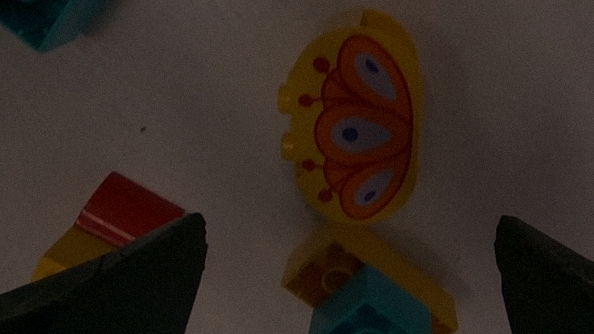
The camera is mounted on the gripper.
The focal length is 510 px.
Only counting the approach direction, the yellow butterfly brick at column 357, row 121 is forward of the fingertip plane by 0.9 inches.
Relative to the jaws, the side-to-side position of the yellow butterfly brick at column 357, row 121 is 0.1 inches to the right.
